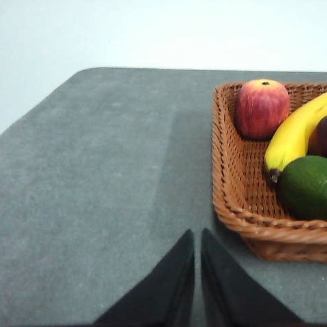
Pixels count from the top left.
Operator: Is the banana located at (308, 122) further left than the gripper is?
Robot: no
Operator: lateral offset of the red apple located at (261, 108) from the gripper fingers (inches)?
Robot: Probably 3.0 inches right.
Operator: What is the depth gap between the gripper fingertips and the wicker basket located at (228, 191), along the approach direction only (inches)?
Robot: Roughly 4.3 inches.
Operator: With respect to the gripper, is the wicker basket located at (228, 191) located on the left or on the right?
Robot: right
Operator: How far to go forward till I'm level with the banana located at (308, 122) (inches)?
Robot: 9.8 inches in the pointing direction.
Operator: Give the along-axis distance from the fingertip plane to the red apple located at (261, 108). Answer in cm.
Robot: The red apple located at (261, 108) is 27.0 centimeters ahead.
